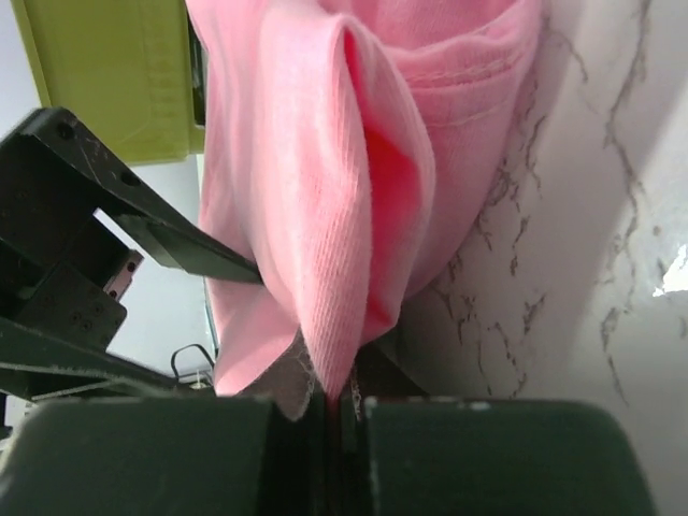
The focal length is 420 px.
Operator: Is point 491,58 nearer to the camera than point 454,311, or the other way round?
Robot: point 491,58
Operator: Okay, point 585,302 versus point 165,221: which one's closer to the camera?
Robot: point 585,302
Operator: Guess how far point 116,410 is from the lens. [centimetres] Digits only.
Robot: 3.4
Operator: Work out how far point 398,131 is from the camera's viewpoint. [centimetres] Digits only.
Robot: 7.6
